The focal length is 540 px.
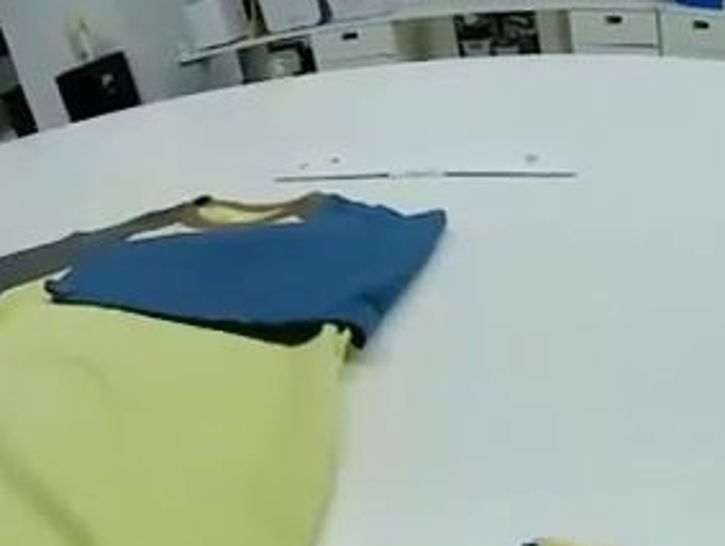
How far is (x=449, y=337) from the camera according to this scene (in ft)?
0.918

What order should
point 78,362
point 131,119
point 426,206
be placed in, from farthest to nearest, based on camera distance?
point 131,119, point 426,206, point 78,362

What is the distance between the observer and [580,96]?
25.80 inches

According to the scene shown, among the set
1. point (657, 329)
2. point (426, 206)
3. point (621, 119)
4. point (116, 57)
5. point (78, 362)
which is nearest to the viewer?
point (657, 329)

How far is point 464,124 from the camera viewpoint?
602 millimetres

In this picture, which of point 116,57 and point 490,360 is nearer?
point 490,360

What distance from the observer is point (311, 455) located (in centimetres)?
21.4

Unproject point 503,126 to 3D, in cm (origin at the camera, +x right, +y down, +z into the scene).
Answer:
(16.2, -15.8, 57.4)

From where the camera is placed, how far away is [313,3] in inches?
88.62

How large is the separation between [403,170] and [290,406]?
30.5cm

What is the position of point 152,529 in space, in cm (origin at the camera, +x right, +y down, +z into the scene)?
(-7.8, 10.3, 18.6)

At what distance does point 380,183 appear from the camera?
48.6 cm

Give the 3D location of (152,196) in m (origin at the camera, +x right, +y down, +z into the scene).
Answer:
(-0.232, -0.088, 0.569)

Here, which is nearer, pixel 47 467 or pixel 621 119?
pixel 47 467

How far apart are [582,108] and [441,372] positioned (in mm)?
481

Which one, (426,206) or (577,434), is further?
(426,206)

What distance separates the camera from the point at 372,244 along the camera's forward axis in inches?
14.38

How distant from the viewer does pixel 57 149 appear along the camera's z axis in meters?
1.014

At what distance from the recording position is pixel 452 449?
21.5 cm

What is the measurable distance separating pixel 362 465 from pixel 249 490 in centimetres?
4.7

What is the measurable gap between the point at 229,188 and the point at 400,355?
338mm

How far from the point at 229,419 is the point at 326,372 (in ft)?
0.167

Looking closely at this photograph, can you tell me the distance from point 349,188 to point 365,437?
296 mm
